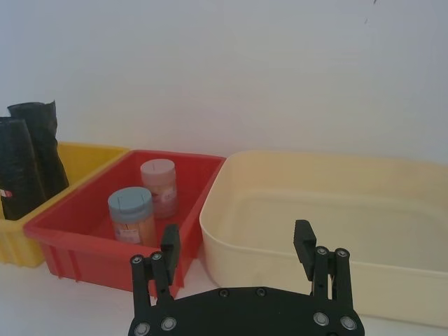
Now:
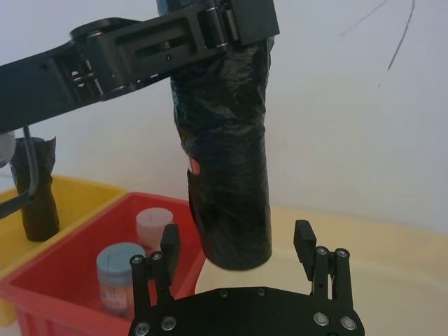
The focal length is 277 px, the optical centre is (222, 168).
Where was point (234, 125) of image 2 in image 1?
moved
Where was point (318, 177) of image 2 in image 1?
[313, 119]
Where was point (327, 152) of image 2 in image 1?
[320, 92]
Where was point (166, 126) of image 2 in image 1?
[161, 82]
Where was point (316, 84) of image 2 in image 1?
[305, 22]
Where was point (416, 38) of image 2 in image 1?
out of view
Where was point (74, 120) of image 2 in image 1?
[70, 86]
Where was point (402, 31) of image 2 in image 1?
out of view
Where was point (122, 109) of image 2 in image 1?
[116, 69]
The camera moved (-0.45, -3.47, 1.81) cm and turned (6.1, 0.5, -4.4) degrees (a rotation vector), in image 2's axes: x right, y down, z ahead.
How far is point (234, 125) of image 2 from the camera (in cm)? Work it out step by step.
Match in image 1: it moved, so can't triangulate
Depth by eye ≈ 13.5 cm
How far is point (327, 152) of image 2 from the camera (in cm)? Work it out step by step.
Match in image 1: (320, 92)
Lens distortion: small
Corrected for the turn = (320, 92) rotated by (-6.1, -0.5, 4.4) degrees = (319, 130)
Parallax in y = 130 − 152 = -22 px
Pixels from centre = 130 − 168 = -38 px
Depth = (focal length × move down − pixels from centre × move ahead) / parallax = (277 × (-3.47) − (-38) × 1.81) / (-22) = (-961.19 − (-68.78)) / (-22) = -892.41 / (-22) = 40.6 cm
